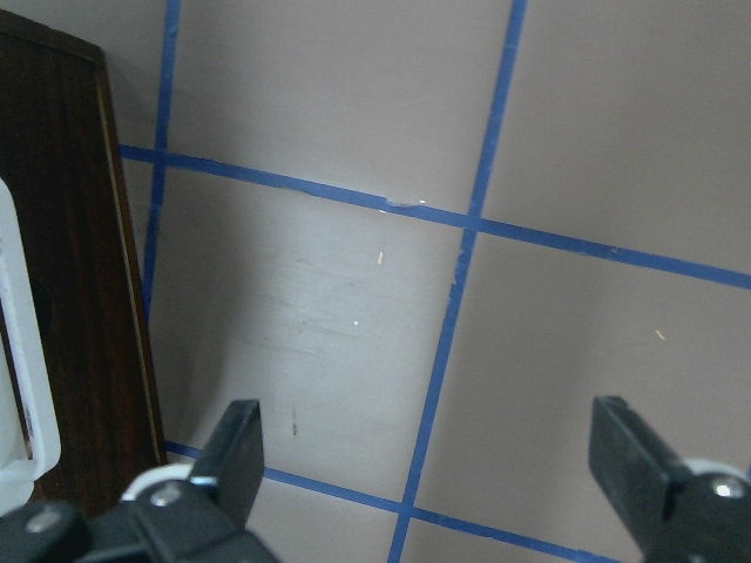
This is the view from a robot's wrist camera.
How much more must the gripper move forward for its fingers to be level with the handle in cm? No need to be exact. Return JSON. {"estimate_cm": 11}
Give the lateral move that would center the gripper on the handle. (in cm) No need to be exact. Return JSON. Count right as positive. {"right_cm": -19}
